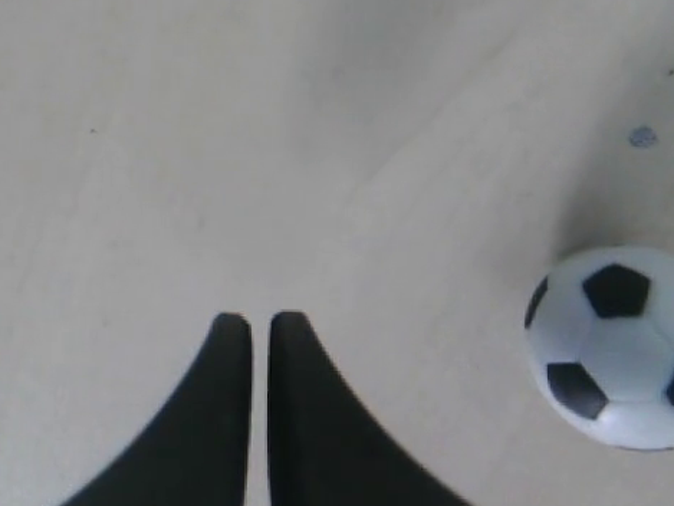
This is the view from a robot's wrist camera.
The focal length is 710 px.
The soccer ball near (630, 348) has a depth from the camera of 4.4 inches.
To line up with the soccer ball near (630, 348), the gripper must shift right.
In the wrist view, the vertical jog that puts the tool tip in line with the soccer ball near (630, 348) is 0.3 inches up.
